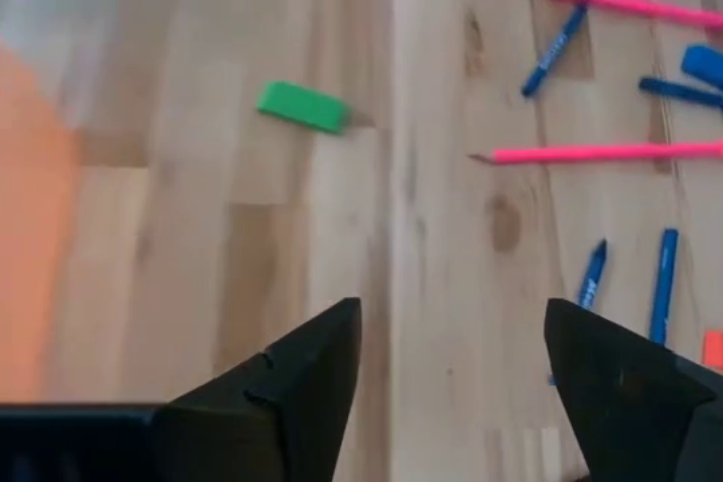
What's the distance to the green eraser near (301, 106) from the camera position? ~9.8 in
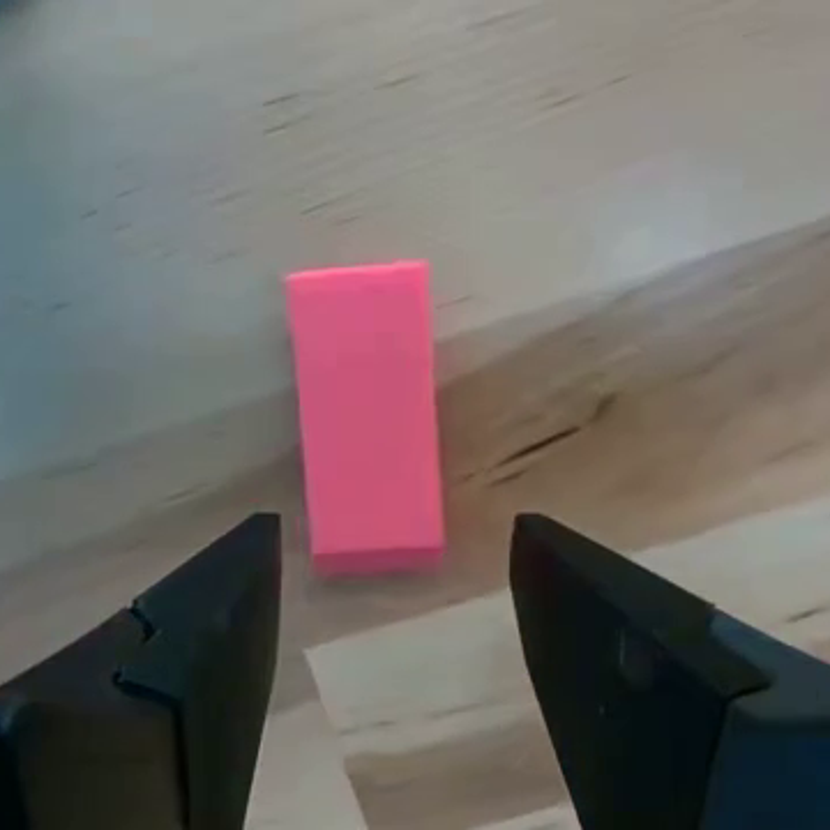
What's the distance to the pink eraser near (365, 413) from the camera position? ~4.6 in
